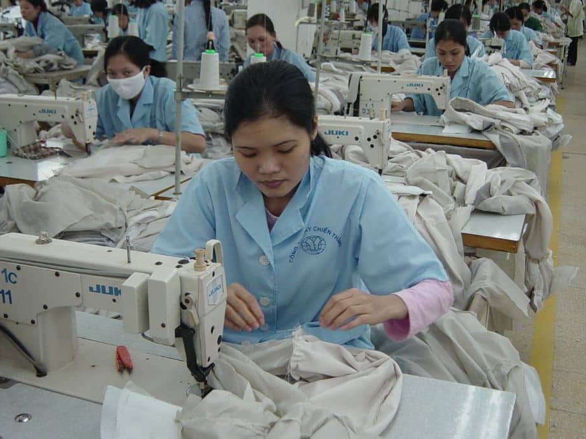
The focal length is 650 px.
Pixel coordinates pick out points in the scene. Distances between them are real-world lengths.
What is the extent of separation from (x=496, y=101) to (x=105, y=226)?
9.12ft

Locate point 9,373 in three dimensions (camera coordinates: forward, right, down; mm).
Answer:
(1237, -541, 295)

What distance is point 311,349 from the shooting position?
1215mm

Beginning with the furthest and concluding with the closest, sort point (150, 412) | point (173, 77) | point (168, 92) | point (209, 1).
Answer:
1. point (209, 1)
2. point (173, 77)
3. point (168, 92)
4. point (150, 412)

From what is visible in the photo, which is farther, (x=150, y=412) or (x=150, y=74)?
(x=150, y=74)

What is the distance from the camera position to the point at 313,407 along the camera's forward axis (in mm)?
1013

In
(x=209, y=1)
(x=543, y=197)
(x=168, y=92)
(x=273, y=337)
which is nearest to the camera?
(x=273, y=337)

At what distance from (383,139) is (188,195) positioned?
4.10 feet

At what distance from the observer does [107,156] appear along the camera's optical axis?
2.73 metres

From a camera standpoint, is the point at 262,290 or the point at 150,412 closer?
the point at 150,412

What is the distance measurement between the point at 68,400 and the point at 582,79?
12497 mm

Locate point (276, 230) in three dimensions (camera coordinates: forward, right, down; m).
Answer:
(1.41, -0.04, 0.02)

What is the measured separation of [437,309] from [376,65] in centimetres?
453

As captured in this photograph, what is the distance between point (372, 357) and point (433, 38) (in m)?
3.62

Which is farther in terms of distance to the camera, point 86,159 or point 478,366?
point 86,159

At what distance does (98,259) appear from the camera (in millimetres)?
1141

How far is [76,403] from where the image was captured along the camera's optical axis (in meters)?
1.17

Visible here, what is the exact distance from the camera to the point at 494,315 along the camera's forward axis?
205 cm

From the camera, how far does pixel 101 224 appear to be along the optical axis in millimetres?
2074

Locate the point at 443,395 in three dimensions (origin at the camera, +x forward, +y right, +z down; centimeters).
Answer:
(119, 28, 33)

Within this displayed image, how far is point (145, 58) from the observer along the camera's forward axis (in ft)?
10.0

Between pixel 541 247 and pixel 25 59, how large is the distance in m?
4.57

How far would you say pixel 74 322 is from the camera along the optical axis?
1.30 metres
